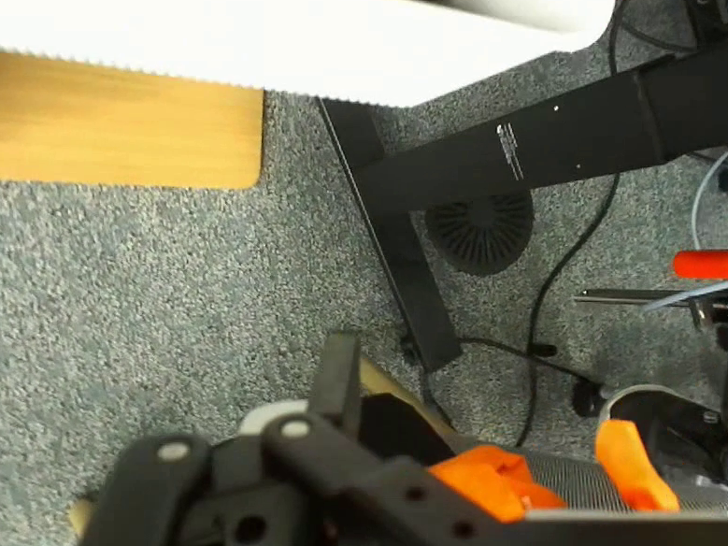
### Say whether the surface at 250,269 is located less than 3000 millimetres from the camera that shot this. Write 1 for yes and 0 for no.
1

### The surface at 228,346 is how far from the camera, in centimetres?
104.8 centimetres

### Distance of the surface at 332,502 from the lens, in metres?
0.096 metres

